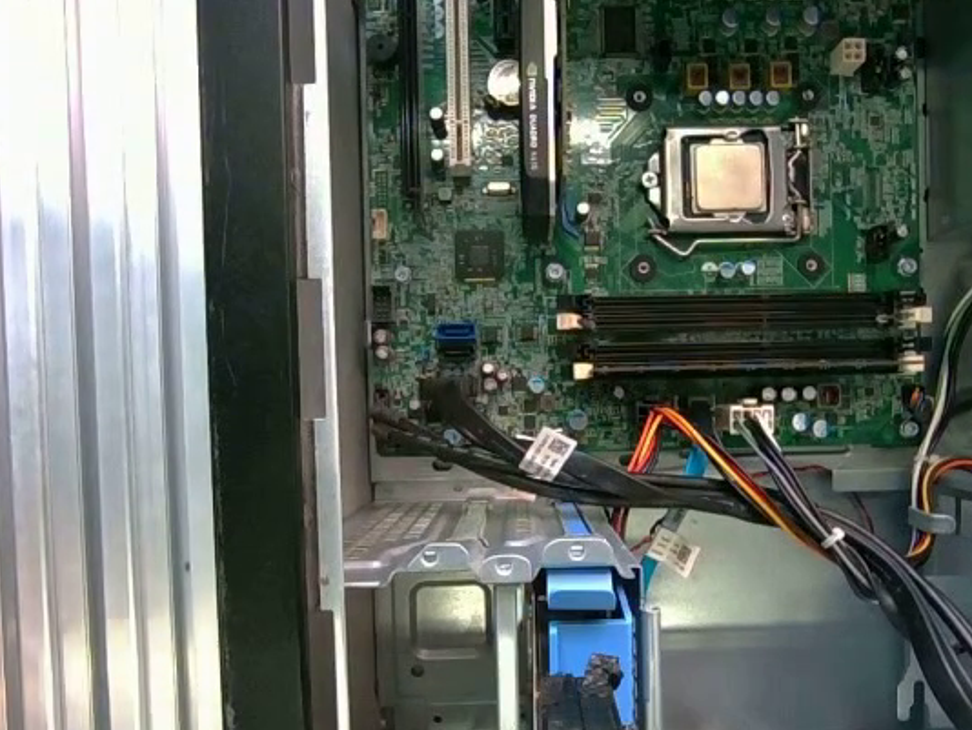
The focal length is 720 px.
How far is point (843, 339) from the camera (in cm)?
31.4
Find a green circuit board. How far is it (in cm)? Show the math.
Position in the image: (672, 42)
Opposite edges: (370, 214), (918, 214)
Span in pixels = 918 - 370 = 548 px
True span ≈ 24.3 cm
Distance from the camera = focal length · true span / span in pixels = 720 · 24.3 / 548 = 31.9 cm
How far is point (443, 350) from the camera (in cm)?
30.8
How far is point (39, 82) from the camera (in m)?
0.324
